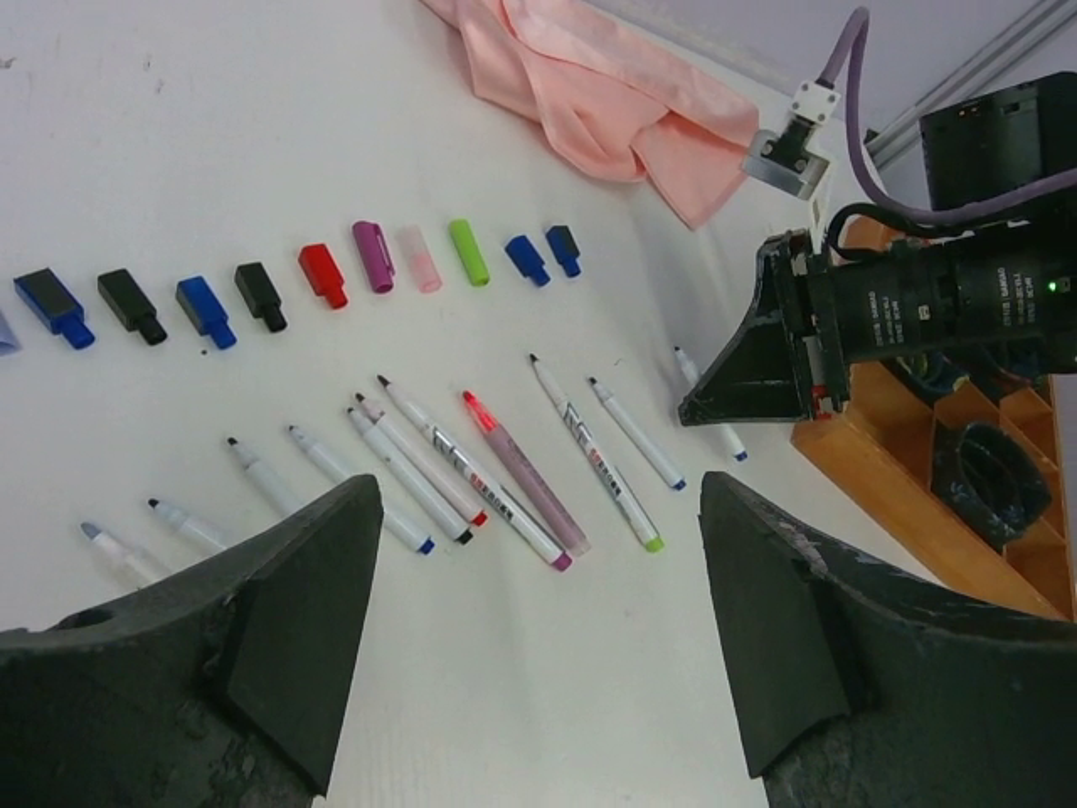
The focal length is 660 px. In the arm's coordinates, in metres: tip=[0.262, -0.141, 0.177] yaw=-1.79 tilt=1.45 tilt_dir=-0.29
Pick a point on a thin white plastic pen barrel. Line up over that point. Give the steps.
Thin white plastic pen barrel: at (406, 472)
Where the gripper would land: (343, 630)
Error right in the picture ≈ 0.017 m
Error up in the picture ≈ 0.072 m
Picture right, in the arm's axes = (cos(yaw), sin(yaw)) = (cos(-1.79), sin(-1.79)) = (-0.217, -0.976)
Picture up, in the arm's axes = (-sin(yaw), cos(yaw)) = (0.976, -0.217)
Move = error right × picture right + error up × picture up = 0.017 × (-0.217, -0.976) + 0.072 × (0.976, -0.217) = (0.067, -0.032) m
Goal = tip + move = (0.262, -0.141) + (0.067, -0.032) = (0.329, -0.173) m
Length of the move = √(0.067² + (-0.032)²) = 0.074 m
Lined up to begin with (within 0.02 m)? 0.074 ≥ 0.02, so no
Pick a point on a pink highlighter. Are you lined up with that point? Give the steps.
Pink highlighter: at (510, 455)
Where the gripper would land: (343, 630)
Error right in the picture ≈ 0.071 m
Error up in the picture ≈ 0.094 m
Picture right, in the arm's axes = (cos(yaw), sin(yaw)) = (cos(-1.79), sin(-1.79)) = (-0.217, -0.976)
Picture up, in the arm's axes = (-sin(yaw), cos(yaw)) = (0.976, -0.217)
Move = error right × picture right + error up × picture up = 0.071 × (-0.217, -0.976) + 0.094 × (0.976, -0.217) = (0.076, -0.090) m
Goal = tip + move = (0.262, -0.141) + (0.076, -0.090) = (0.338, -0.231) m
Length of the move = √(0.076² + (-0.090)²) = 0.118 m
Lined up (within 0.02 m)? 0.118 ≥ 0.02, so no
